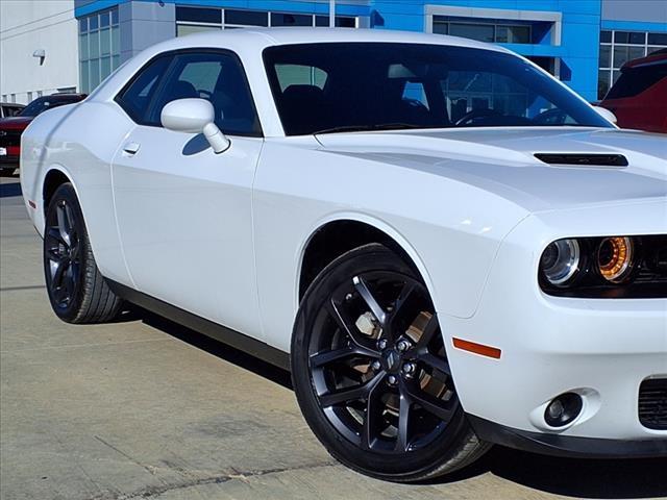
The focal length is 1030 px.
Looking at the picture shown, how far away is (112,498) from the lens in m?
3.30

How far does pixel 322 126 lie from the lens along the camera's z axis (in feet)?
13.3

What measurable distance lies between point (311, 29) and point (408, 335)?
6.47 feet

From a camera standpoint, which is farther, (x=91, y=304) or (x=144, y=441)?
(x=91, y=304)

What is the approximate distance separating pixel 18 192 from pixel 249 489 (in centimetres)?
1393

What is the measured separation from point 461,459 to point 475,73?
6.86 feet

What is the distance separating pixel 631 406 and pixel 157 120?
282 cm

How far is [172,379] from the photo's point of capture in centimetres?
472

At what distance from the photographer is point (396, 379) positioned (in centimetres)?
330

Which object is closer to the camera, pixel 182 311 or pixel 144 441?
pixel 144 441

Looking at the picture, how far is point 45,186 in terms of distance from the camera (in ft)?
19.3

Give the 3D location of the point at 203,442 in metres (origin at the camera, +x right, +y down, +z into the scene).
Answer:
(-0.48, 0.72, 3.83)

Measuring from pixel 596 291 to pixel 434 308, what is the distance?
0.52 m

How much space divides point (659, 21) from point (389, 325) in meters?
33.0

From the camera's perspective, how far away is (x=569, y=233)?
2750 mm

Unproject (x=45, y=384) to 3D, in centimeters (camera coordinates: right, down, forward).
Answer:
(-130, 61, 465)

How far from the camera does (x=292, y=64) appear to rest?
438cm

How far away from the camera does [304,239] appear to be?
357 centimetres

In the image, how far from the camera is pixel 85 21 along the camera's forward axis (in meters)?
34.2

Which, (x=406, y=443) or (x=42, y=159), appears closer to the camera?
(x=406, y=443)

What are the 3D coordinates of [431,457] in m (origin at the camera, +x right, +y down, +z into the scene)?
(0.30, 0.64, 3.18)

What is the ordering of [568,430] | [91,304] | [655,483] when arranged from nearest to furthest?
[568,430] → [655,483] → [91,304]

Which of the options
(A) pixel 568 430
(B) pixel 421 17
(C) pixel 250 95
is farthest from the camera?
(B) pixel 421 17
